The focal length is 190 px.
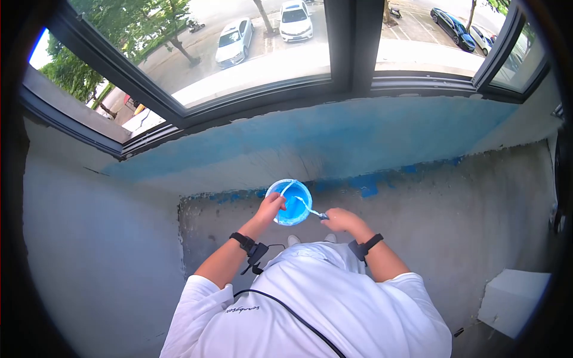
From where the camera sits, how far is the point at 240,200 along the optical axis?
1.648 meters

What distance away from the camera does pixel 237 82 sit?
2.417 feet

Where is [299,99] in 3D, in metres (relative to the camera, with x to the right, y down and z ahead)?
(0.031, -0.218, 0.544)

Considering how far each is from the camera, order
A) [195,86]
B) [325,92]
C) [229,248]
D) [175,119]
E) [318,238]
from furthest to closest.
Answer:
[318,238]
[195,86]
[175,119]
[325,92]
[229,248]

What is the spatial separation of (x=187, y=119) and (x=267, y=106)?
0.978ft

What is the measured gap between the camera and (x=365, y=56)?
0.357 m

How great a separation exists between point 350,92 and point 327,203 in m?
1.092

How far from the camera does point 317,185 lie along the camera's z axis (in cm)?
153.2

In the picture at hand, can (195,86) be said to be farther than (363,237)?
Yes

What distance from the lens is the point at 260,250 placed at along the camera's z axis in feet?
1.546

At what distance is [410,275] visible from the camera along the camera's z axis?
1.027 ft

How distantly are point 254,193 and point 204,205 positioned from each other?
0.553 meters

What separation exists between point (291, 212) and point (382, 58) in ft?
2.475

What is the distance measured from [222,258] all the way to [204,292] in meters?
0.100

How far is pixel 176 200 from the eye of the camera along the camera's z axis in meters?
1.634

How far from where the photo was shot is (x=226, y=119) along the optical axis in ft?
1.951

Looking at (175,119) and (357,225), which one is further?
(175,119)

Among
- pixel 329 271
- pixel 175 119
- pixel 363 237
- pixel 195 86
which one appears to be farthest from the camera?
pixel 195 86

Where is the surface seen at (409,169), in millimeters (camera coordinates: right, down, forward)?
(1051, -7, 1371)

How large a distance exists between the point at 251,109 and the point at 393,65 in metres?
0.554

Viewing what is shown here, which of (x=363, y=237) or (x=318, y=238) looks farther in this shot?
(x=318, y=238)

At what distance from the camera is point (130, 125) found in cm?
81.0

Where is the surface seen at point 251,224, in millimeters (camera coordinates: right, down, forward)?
(-97, 142, 460)
